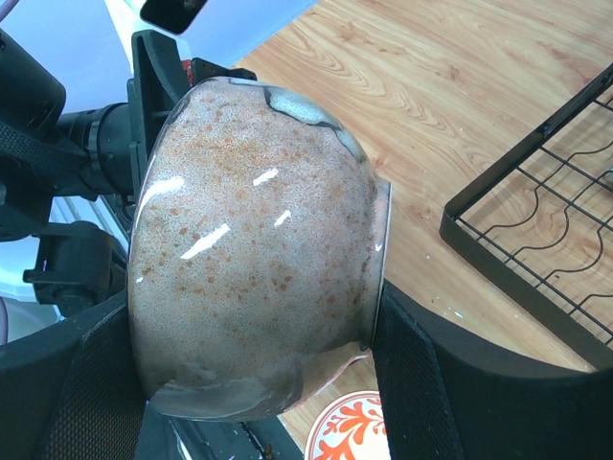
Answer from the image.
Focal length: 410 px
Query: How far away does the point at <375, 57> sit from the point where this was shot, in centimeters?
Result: around 62.3 cm
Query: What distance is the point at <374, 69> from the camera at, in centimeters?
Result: around 61.3 cm
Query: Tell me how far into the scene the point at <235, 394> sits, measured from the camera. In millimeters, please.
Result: around 113 mm
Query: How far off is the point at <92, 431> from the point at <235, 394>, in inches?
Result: around 1.4 in
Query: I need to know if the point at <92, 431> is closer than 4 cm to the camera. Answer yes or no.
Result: no
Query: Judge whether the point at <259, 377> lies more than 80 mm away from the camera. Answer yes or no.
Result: yes
